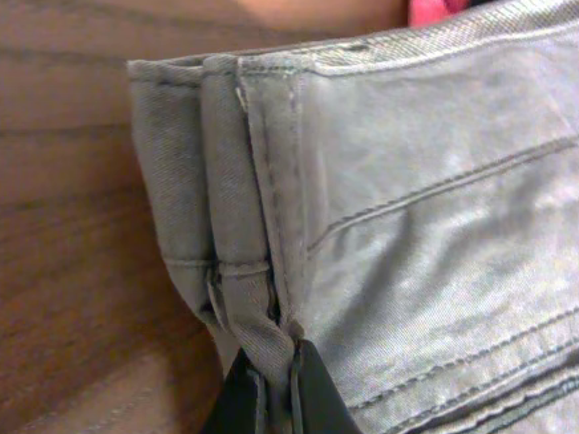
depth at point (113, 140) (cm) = 10.1
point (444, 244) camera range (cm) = 11.6
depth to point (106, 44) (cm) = 10.2
